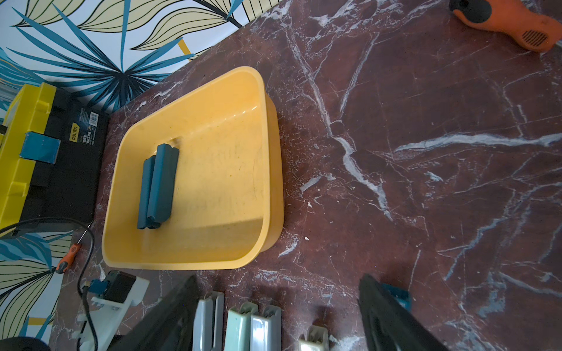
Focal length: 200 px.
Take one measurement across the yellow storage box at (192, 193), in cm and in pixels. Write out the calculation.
Actual size ≈ 25.1 cm
Edge pixels: (192, 91), (192, 269)
Apparent size = 269 − 91 = 178 px
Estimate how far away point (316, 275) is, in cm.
24.0
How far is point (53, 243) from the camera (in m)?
0.593
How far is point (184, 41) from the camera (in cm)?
47.5
